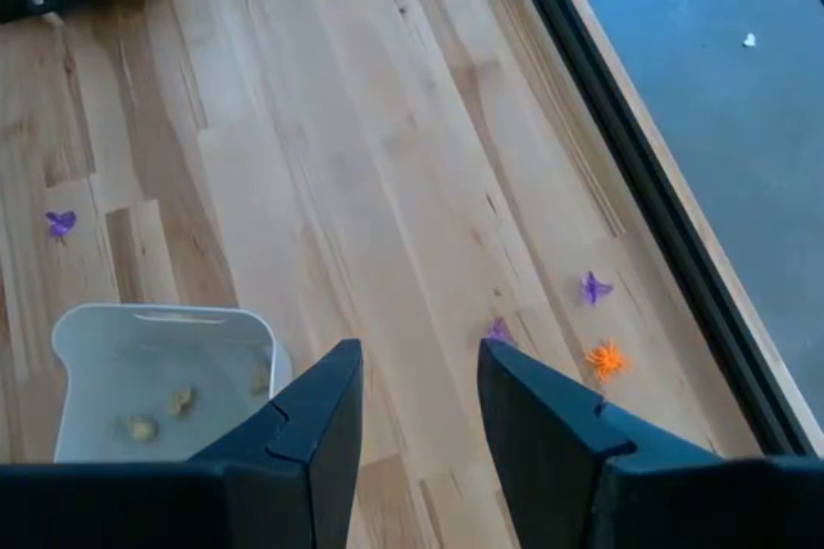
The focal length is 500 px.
Question: which way from the orange spider at [609, 363] is the gripper in the image, left or right?
Answer: Left

Question: In a straight line, is the small purple trinket at [595, 288] within 510 millimetres of where the gripper's fingertips are?
Answer: Yes

